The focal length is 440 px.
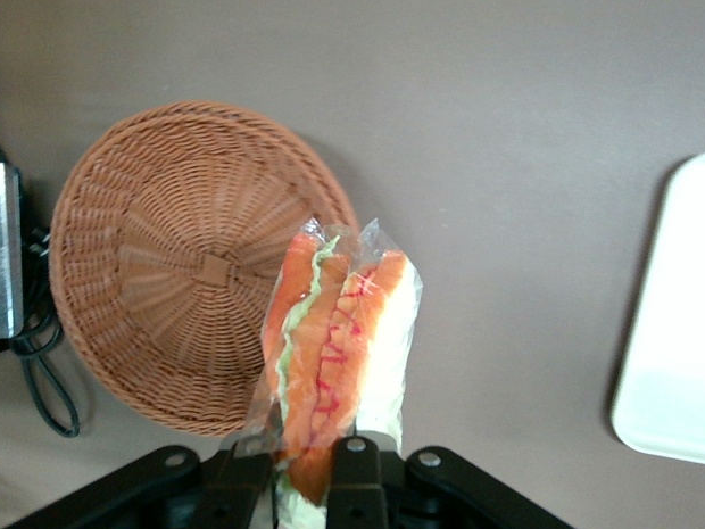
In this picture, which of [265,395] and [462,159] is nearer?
[265,395]

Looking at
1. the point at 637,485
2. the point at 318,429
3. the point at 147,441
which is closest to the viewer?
the point at 318,429

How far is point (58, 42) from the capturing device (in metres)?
0.423

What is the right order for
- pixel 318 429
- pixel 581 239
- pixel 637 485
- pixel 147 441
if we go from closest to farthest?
pixel 318 429
pixel 581 239
pixel 637 485
pixel 147 441

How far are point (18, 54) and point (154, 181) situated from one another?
0.615ft

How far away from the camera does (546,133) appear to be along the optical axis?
377 millimetres

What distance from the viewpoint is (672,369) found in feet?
1.275

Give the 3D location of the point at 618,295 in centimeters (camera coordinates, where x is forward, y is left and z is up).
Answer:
(38.9, -23.5, -2.7)

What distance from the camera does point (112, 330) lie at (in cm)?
42.5

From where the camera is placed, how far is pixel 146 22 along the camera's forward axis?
1.342 ft

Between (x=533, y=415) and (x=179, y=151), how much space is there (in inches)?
16.21

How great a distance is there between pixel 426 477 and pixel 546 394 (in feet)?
1.170

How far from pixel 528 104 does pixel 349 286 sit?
0.983 ft

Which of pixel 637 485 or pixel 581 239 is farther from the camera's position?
pixel 637 485

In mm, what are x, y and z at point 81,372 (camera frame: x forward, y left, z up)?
(474, 295, -118)

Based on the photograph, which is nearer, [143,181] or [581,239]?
[581,239]

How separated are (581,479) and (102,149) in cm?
52.9

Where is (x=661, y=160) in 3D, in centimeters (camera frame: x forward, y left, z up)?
(36.8, -25.8, 8.6)

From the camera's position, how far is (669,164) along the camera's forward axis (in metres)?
0.368

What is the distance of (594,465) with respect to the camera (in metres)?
0.414

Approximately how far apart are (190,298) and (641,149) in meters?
0.423

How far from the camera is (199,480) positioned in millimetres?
108

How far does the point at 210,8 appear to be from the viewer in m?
0.399
